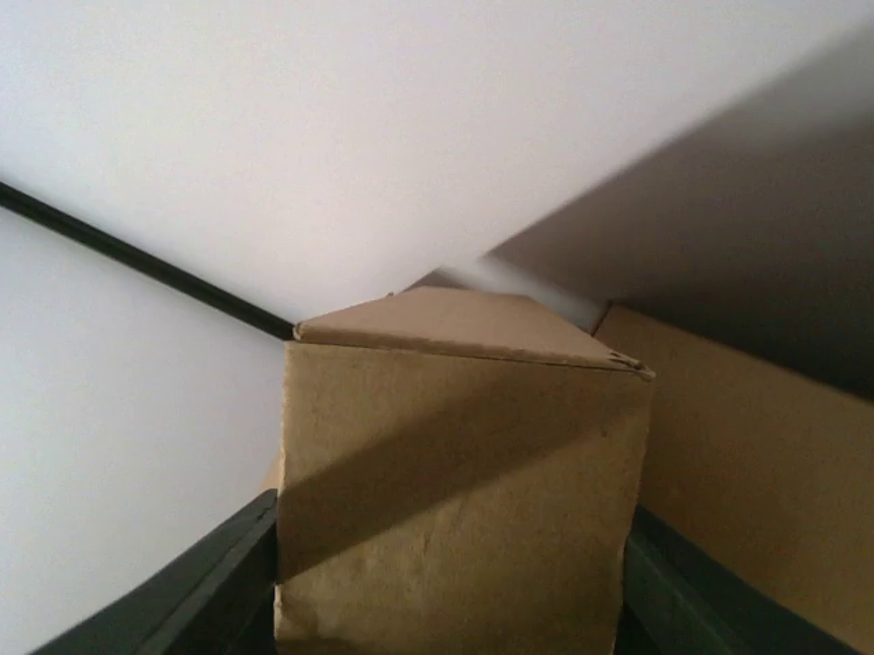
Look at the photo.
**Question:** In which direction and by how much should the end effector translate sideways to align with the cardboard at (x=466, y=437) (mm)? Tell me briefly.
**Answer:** Probably 3 millimetres to the right.

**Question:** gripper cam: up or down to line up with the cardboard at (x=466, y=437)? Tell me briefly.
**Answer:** Should be up.

